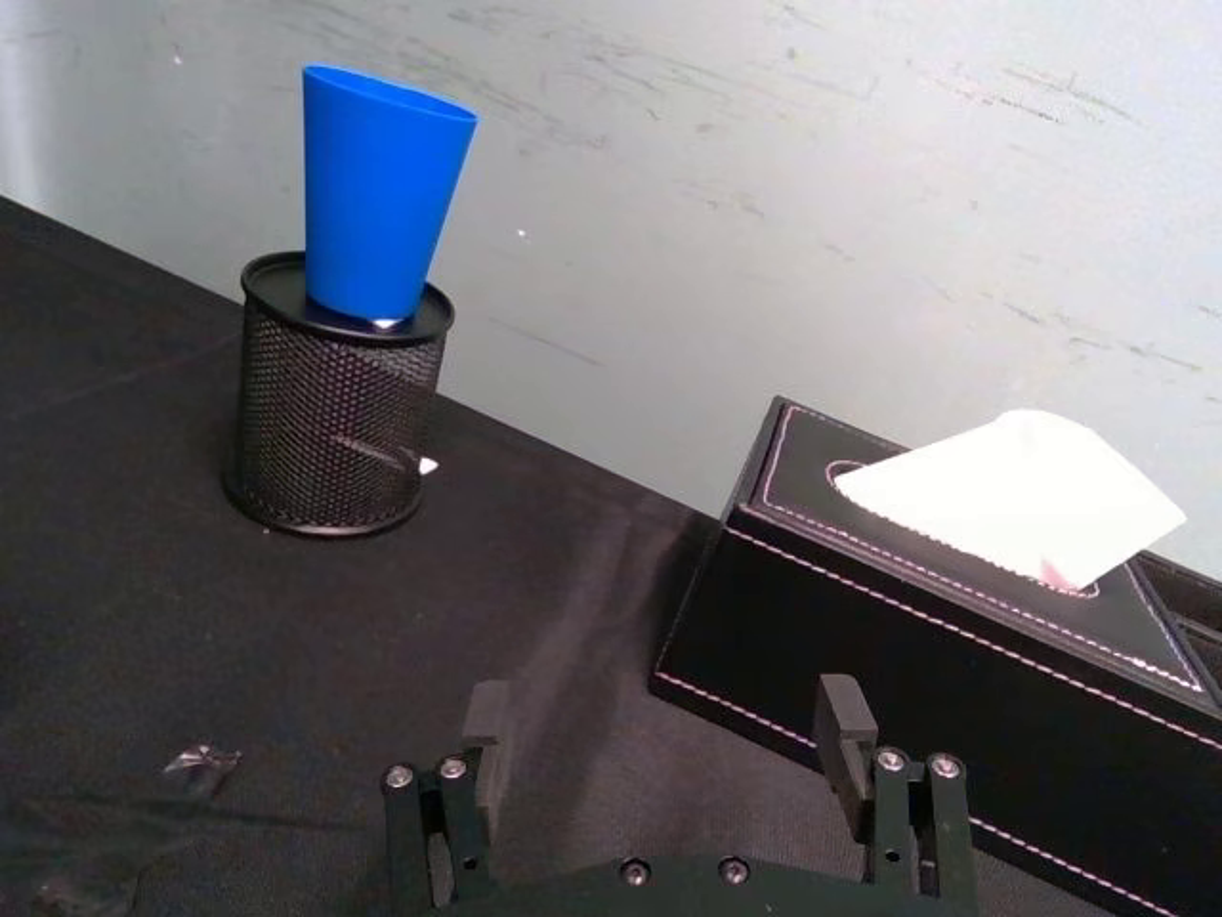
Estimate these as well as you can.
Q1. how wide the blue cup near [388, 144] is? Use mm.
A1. Around 50 mm, I'd say.

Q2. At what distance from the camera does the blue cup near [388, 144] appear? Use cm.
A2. 25.6 cm or so.

